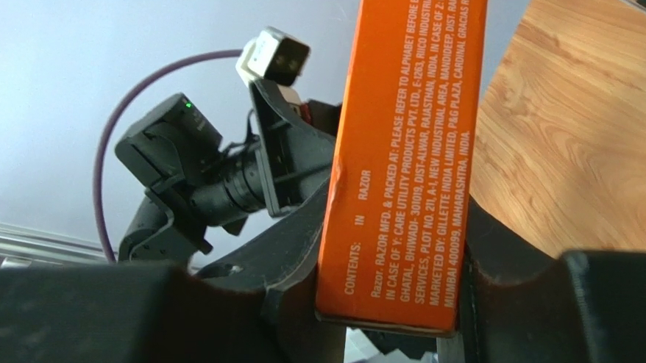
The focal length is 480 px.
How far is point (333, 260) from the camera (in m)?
0.08
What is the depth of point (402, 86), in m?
0.09
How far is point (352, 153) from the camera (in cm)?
8.7
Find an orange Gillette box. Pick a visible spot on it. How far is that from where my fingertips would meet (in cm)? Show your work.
Where the fingertips would meet: at (388, 178), depth ≈ 14.9 cm
Orange Gillette box: at (401, 170), depth ≈ 8.6 cm
Ahead = object depth - fingertip depth = 8.6 - 14.9 = -6.3 cm
Right of the fingertips ≈ 0.3 cm
Down from the fingertips ≈ -0.9 cm
Total distance = sqrt(ahead^2 + right^2 + down^2) = sqrt((-6.3)^2 + 0.3^2 + (-0.9)^2) = 6.4 cm
